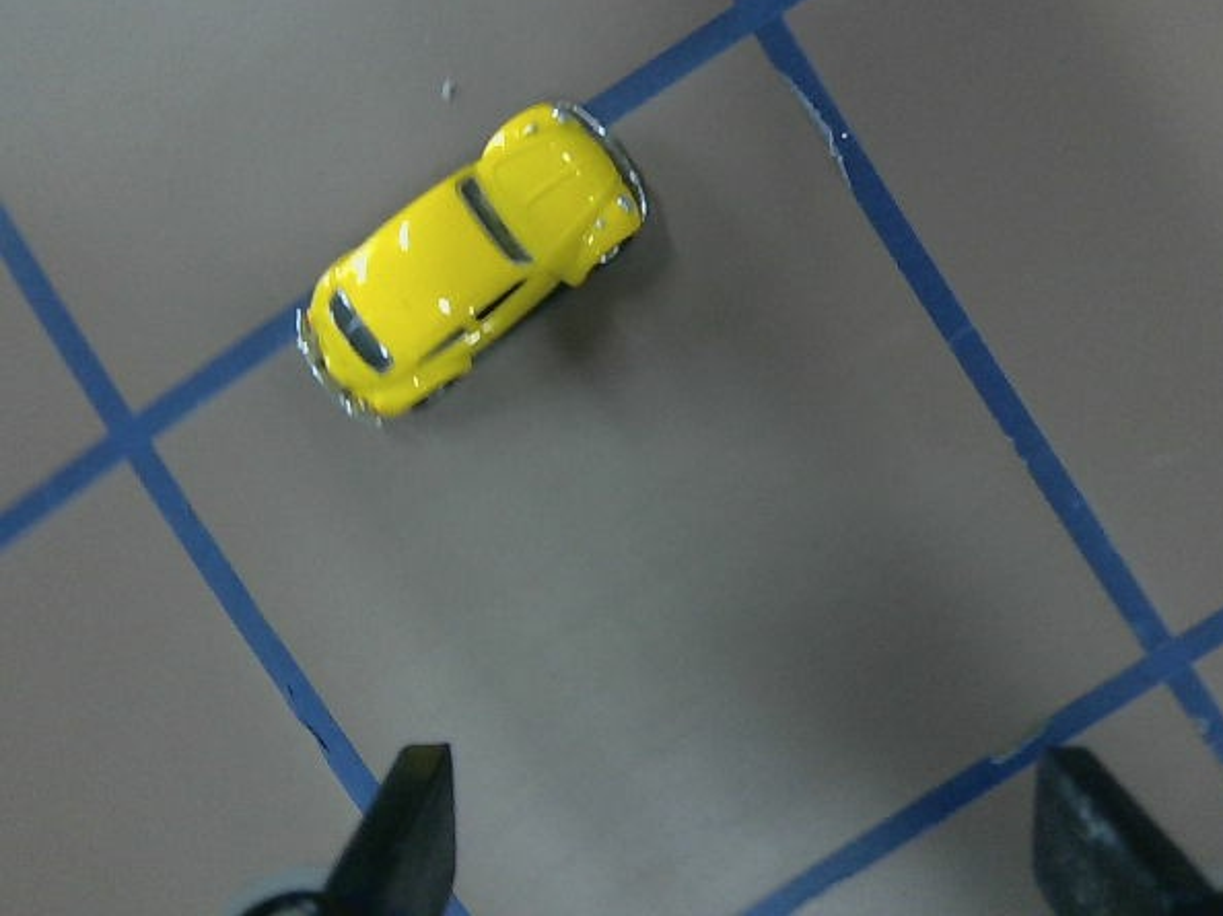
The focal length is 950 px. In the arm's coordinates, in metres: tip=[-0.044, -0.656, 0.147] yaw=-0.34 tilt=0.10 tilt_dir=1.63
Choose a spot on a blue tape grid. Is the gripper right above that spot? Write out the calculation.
Blue tape grid: at (762, 5)
Where the gripper would land: (724, 592)
Offset right in the image ≈ 0.014 m
Offset up in the image ≈ 0.184 m
Image right, in the arm's axes = (cos(yaw), sin(yaw)) = (cos(-0.34), sin(-0.34)) = (0.943, -0.333)
Image up, in the arm's axes = (-sin(yaw), cos(yaw)) = (0.333, 0.943)
Move = offset right · image right + offset up · image up = 0.014 · (0.943, -0.333) + 0.184 · (0.333, 0.943) = (0.074, 0.169) m
Target = tip + move = (-0.044, -0.656) + (0.074, 0.169) = (0.030, -0.487) m
Distance to move = √(0.074² + 0.169²) = 0.184 m
Lined up (within 0.02 m)? 0.184 ≥ 0.02, so no
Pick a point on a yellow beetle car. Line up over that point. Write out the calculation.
Yellow beetle car: at (400, 318)
Where the gripper would land: (724, 592)
Offset right in the image ≈ -0.090 m
Offset up in the image ≈ 0.087 m
Image right, in the arm's axes = (cos(yaw), sin(yaw)) = (cos(-0.34), sin(-0.34)) = (0.943, -0.333)
Image up, in the arm's axes = (-sin(yaw), cos(yaw)) = (0.333, 0.943)
Move = offset right · image right + offset up · image up = -0.090 · (0.943, -0.333) + 0.087 · (0.333, 0.943) = (-0.056, 0.112) m
Target = tip + move = (-0.044, -0.656) + (-0.056, 0.112) = (-0.100, -0.544) m
Distance to move = √((-0.056)² + 0.112²) = 0.125 m
Lined up to begin with (within 0.02 m)? 0.125 ≥ 0.02, so no
